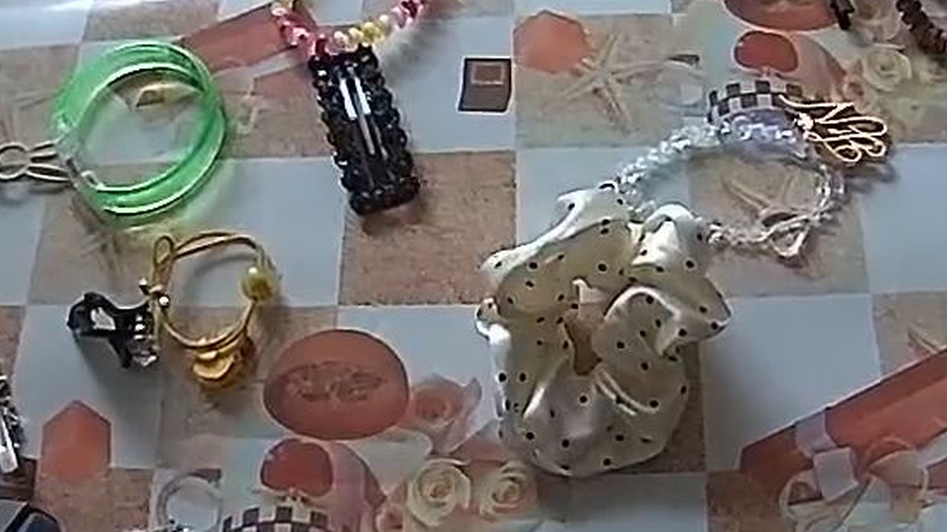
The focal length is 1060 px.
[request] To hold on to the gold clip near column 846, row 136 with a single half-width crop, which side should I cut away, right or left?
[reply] Left
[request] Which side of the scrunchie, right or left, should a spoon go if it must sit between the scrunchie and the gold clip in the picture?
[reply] Right
